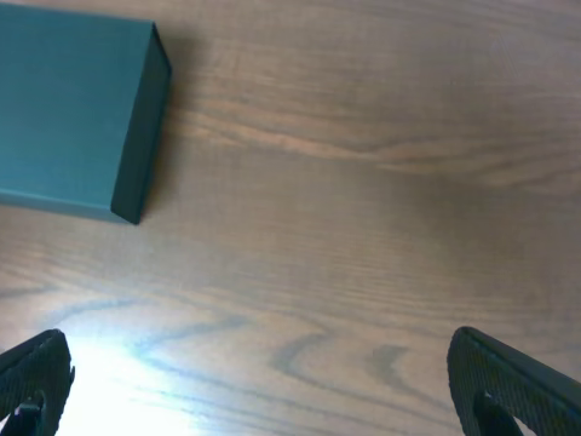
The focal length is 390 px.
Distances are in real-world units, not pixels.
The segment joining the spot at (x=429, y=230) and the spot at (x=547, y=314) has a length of 0.14 metres.
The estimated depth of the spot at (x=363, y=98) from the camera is 0.45 metres.
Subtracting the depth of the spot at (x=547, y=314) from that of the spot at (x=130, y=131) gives -0.08 metres.
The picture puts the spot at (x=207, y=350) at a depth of 0.38 metres.
